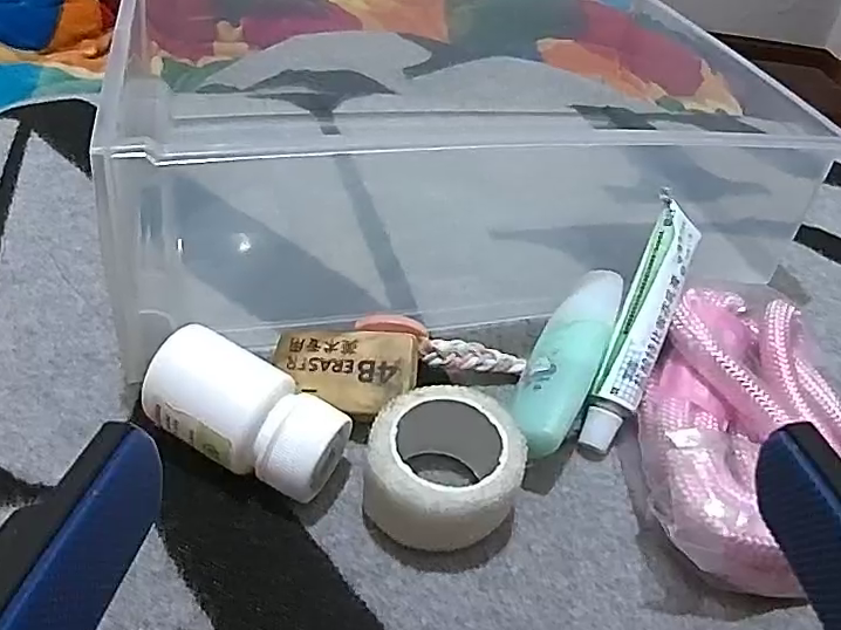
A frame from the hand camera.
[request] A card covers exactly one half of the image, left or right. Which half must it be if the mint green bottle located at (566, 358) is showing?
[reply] Left
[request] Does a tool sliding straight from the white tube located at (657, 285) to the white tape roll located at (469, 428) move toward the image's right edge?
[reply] No
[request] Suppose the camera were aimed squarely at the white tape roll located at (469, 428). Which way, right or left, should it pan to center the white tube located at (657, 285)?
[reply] Right
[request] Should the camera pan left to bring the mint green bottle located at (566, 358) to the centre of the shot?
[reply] No
